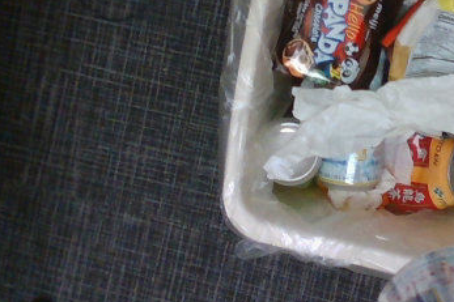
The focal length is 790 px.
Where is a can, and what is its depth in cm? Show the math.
Position in the image: (437, 157)
Opposite edges: (422, 210), (430, 137)
Span in pixels = sqrt((430 - 422)**2 + (210 - 137)**2) = 73 px
Actual span ~ 7.1 cm
Depth = focal length * actual span / span in pixels = 790 * 7.1 / 73 = 76.8 cm
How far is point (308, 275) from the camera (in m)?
1.043
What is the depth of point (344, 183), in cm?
72.6
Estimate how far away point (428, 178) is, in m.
0.722
